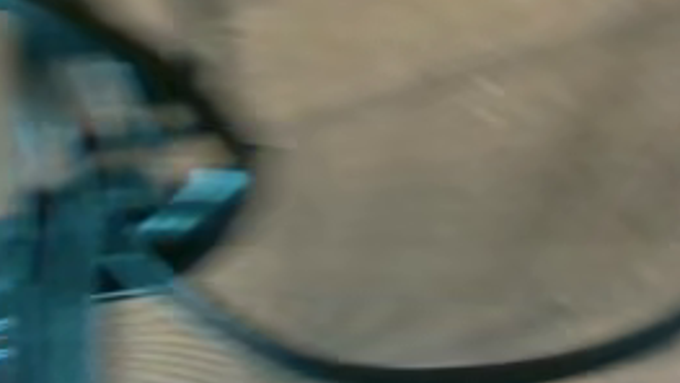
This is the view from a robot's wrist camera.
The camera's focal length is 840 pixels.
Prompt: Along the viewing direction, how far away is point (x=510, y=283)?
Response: Point (x=510, y=283) sits about 310 mm away.

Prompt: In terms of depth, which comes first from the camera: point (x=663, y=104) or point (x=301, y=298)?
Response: Pretty sure it's point (x=663, y=104).

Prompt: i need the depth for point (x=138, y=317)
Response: 627 mm or so.

